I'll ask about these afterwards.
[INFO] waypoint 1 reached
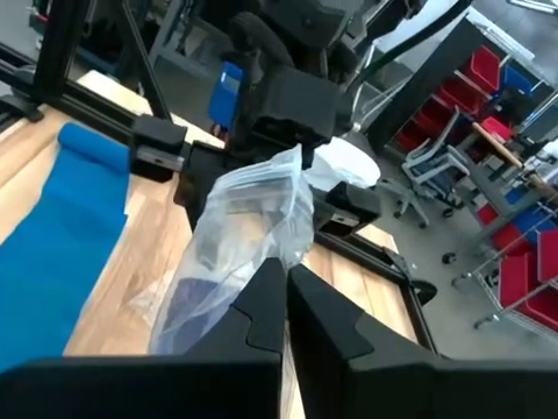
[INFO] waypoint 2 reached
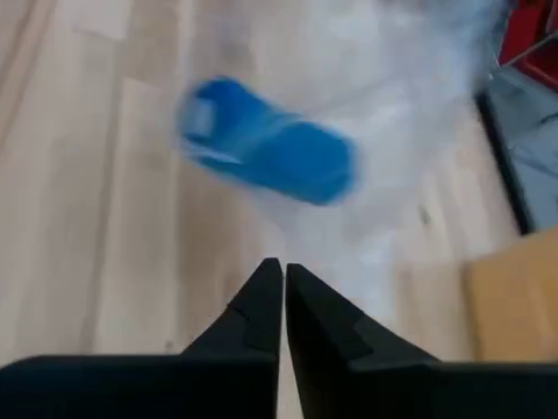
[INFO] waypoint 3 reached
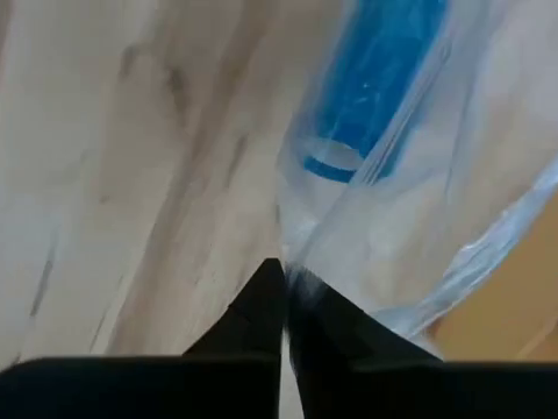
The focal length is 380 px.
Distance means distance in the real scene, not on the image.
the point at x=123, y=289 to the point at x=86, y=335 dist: 0.04 metres.
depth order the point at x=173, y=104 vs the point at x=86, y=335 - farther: The point at x=86, y=335.
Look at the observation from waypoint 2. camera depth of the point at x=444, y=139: 0.57 metres.
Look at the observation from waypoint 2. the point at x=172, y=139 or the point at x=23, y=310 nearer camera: The point at x=23, y=310.
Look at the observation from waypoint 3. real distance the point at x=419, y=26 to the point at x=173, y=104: 0.15 metres.
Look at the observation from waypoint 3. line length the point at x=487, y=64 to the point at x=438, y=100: 0.04 metres.
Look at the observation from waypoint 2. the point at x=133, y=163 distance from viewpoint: 0.28 metres.
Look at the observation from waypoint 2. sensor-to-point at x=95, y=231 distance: 0.25 metres.
